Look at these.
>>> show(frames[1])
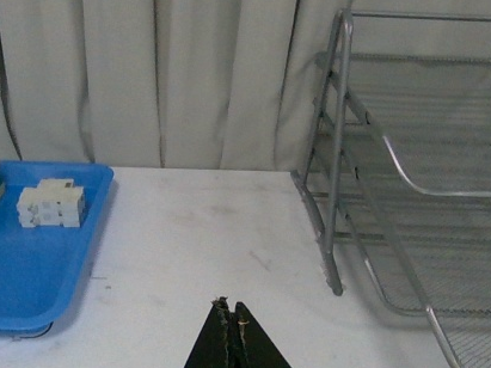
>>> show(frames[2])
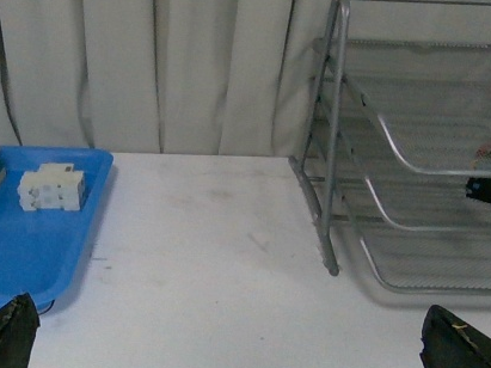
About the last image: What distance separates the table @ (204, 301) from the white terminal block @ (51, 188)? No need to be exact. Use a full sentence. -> Measured in 3D, the distance from the table @ (204, 301) to the white terminal block @ (51, 188) is 25 centimetres.
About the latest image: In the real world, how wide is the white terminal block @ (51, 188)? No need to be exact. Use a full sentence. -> The width of the white terminal block @ (51, 188) is 8 centimetres.
